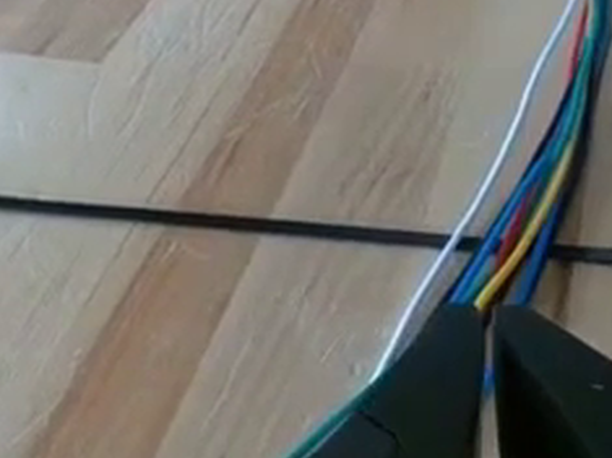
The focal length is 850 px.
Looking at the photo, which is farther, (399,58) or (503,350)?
(399,58)

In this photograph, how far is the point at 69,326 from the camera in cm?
23.0

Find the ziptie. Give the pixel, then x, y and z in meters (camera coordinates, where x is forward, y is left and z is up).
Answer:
(136, 212), at (0.256, 0.049, 0.005)

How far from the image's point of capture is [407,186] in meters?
0.249

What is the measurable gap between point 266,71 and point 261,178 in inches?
2.10

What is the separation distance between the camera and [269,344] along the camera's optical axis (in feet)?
0.714

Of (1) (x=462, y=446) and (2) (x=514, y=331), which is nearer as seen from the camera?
(1) (x=462, y=446)

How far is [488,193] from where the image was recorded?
9.54 inches

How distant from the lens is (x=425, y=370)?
0.083 meters

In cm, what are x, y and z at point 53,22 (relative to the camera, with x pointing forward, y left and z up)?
(33.3, 9.6, 8.0)

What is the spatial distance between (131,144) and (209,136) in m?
0.025

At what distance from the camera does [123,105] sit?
29.3cm

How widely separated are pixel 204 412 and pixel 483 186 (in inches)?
4.02

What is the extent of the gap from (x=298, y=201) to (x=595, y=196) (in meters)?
0.087

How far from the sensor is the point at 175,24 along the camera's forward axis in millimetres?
322

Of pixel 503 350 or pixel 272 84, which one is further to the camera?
pixel 272 84

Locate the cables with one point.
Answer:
(576, 107)

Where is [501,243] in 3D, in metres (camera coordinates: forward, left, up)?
(0.228, -0.054, -0.004)

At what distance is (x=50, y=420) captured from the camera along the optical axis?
0.211 metres
